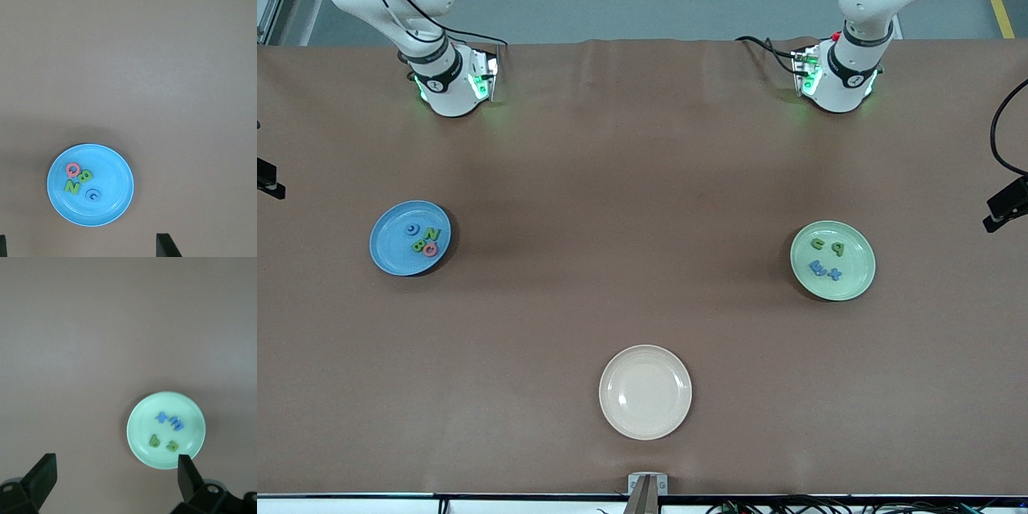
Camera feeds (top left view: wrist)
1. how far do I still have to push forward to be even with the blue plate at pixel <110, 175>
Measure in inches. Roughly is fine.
17 in forward.
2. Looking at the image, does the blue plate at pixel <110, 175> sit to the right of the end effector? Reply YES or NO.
YES.
